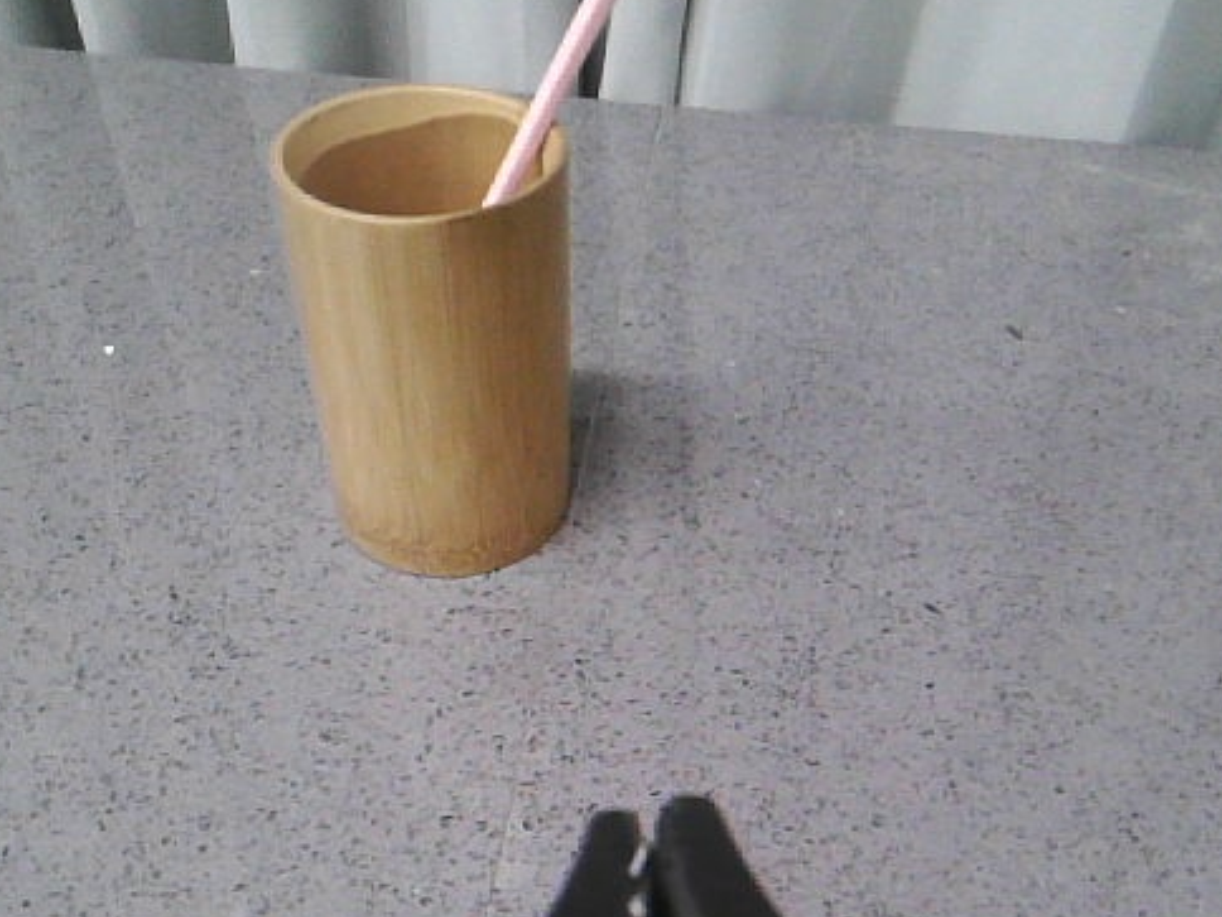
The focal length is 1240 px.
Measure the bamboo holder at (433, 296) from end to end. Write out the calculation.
Physical size ≈ 14.6 cm
Opposite edges: (419, 86), (427, 571)
Size in pixels = √((427 - 419)² + (571 - 86)²) = 485 px
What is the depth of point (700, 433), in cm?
46.6
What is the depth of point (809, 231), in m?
0.58
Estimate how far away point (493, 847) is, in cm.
33.3
